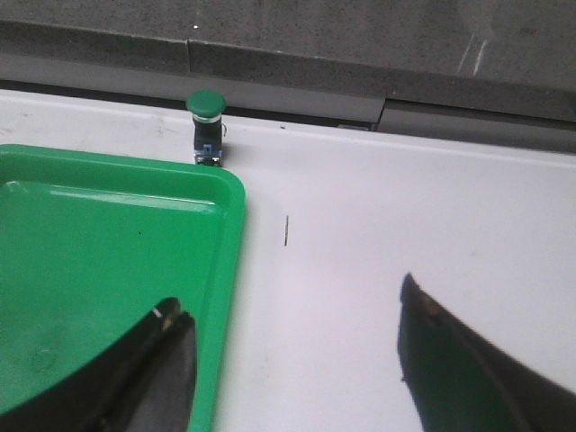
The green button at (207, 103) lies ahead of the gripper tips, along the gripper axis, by 34.6 centimetres.
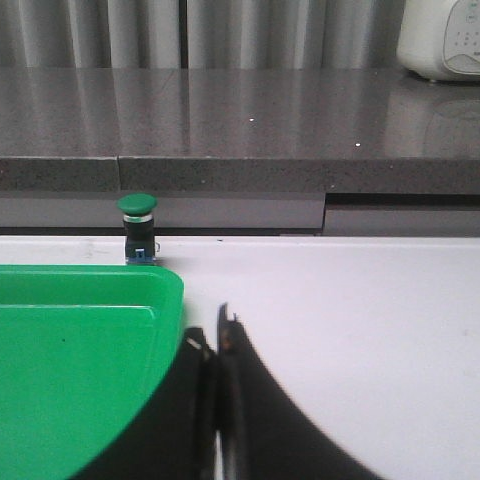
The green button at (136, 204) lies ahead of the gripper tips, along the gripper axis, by 34.1 centimetres.
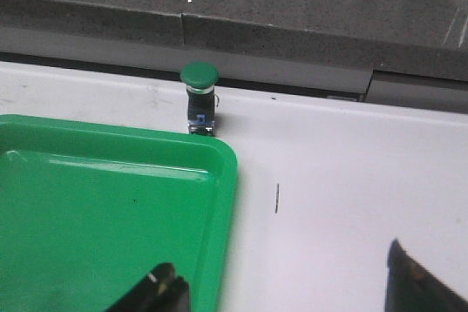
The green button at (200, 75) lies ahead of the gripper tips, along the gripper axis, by 34.5 centimetres.
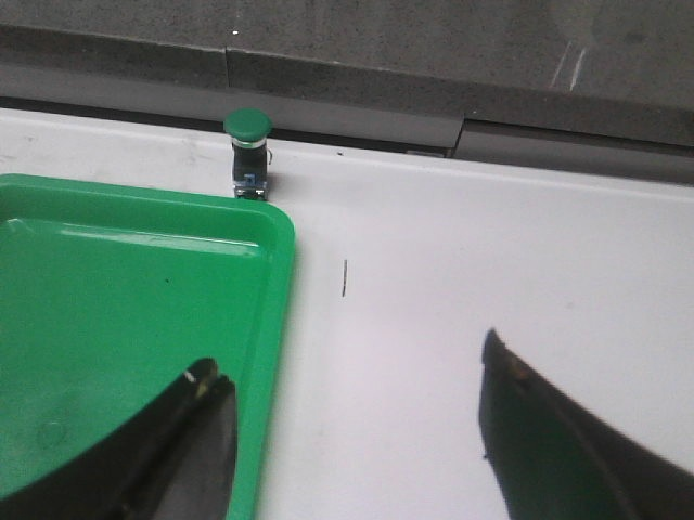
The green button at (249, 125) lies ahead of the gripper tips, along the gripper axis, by 34.6 centimetres.
